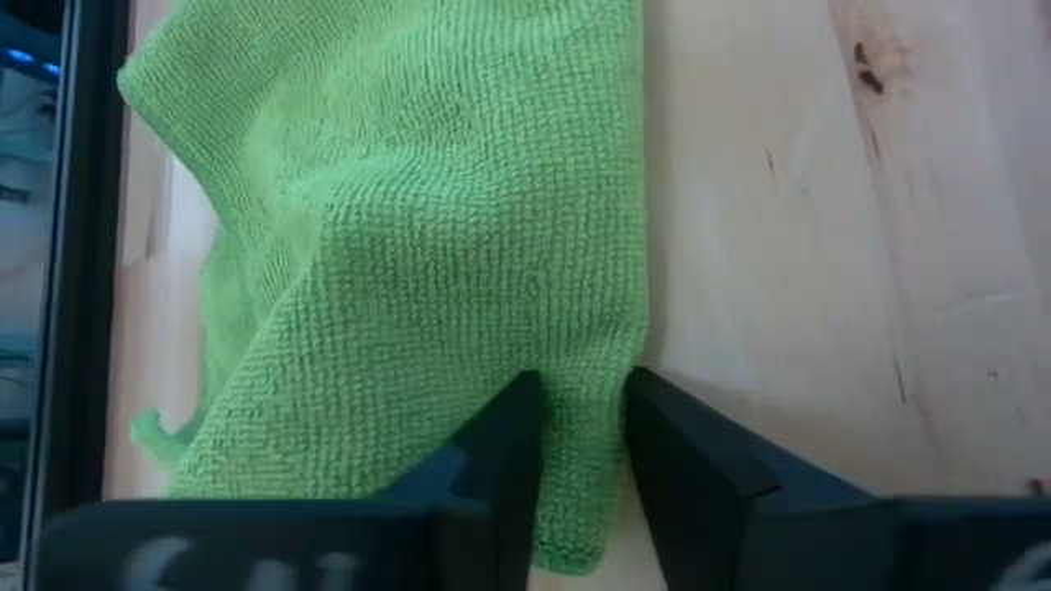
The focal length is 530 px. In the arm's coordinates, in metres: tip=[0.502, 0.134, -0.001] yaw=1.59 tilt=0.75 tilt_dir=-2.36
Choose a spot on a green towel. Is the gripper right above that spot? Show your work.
Green towel: at (403, 133)
Spot straight below the gripper: (579, 393)
Error right in the image ~ -0.032 m
Error up in the image ~ 0.057 m
Image right, in the arm's axes = (cos(yaw), sin(yaw)) = (cos(1.59), sin(1.59)) = (-0.019, 1.000)
Image up, in the arm's axes = (-sin(yaw), cos(yaw)) = (-1.000, -0.019)
Move = error right * image right + error up * image up = -0.032 * (-0.019, 1.000) + 0.057 * (-1.000, -0.019) = (-0.056, -0.033) m
Goal = tip + move = (0.502, 0.134) + (-0.056, -0.033) = (0.446, 0.101) m
Distance to move = sqrt((-0.056)**2 + (-0.033)**2) = 0.065 m
Lined up (within 0.02 m)? 0.065 >= 0.02, so no
